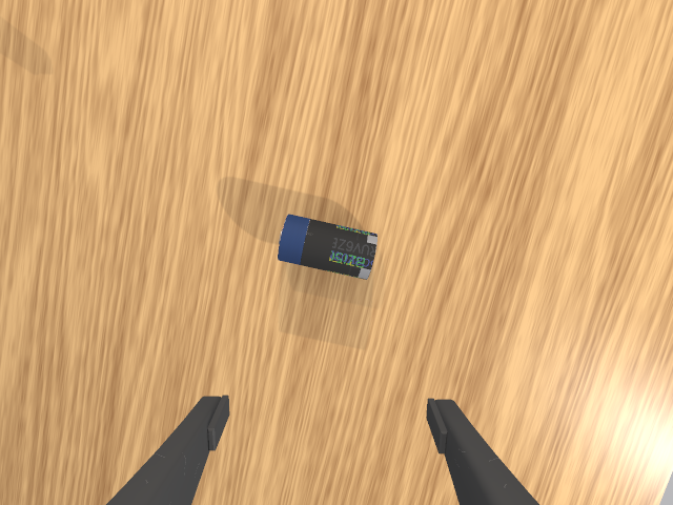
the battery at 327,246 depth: 22 centimetres
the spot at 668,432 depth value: 26 centimetres
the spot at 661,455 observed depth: 26 centimetres
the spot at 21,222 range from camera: 24 centimetres
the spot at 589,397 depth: 26 centimetres
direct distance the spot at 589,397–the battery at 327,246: 19 centimetres
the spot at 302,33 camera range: 22 centimetres
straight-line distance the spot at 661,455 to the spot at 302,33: 33 centimetres
